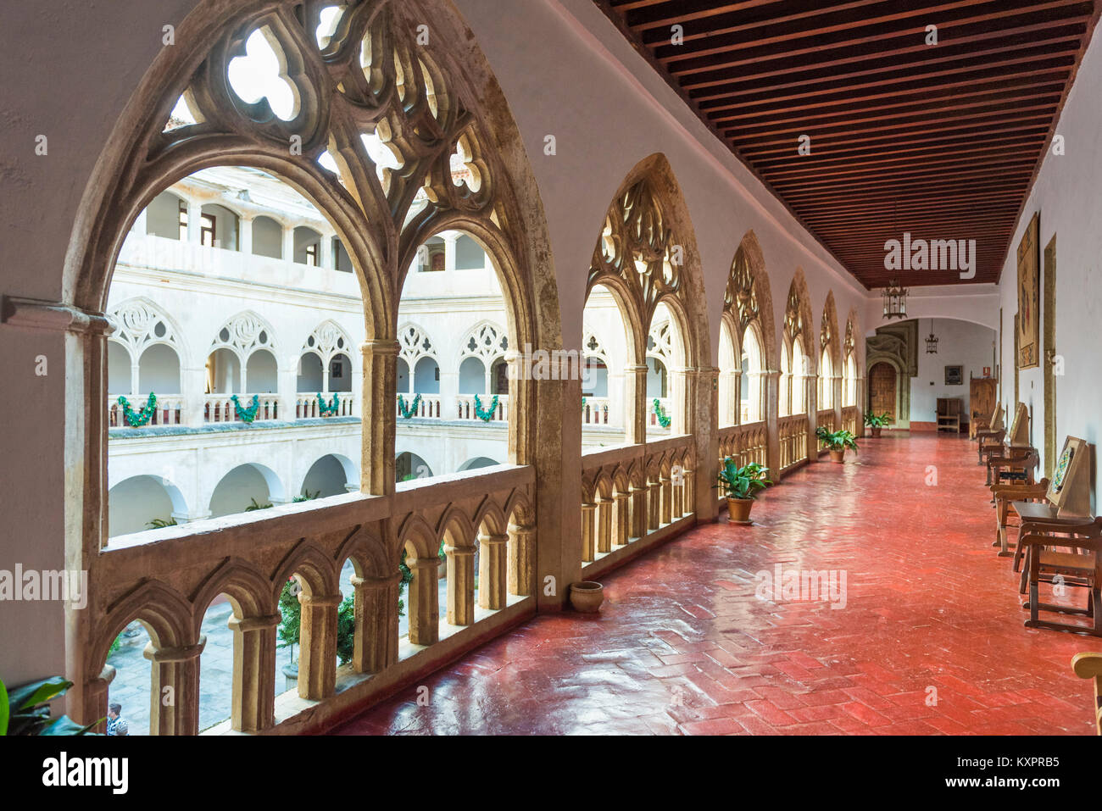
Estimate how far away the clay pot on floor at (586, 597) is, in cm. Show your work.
Edge pixels: (569, 597), (604, 597)
Actual span ≈ 22.9 cm
Span in pixels = 604 - 569 = 35 px
Focal length ≈ 730 px
Depth = focal length · actual span / span in pixels = 730 · 22.9 / 35 = 477.6 cm
